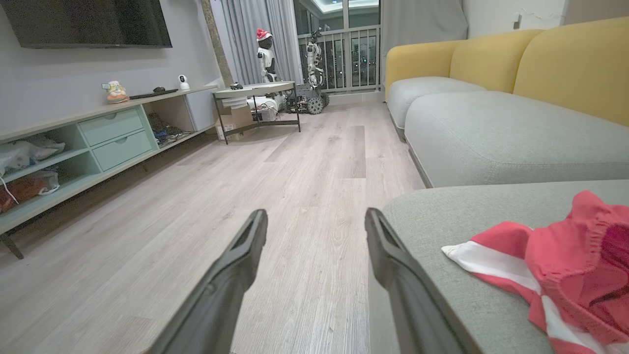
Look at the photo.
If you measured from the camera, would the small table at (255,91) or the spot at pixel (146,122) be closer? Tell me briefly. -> Looks like the spot at pixel (146,122).
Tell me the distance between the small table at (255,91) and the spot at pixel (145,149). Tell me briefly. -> Looks like 0.98 metres.
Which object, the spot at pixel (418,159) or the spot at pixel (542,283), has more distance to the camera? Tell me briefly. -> The spot at pixel (418,159) is the more distant one.
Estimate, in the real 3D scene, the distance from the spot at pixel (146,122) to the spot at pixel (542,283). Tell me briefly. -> My estimate is 2.07 metres.
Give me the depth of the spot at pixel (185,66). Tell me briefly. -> Maybe 2.52 metres.
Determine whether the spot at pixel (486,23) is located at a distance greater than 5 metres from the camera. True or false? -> False
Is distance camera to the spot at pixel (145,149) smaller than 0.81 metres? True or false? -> False
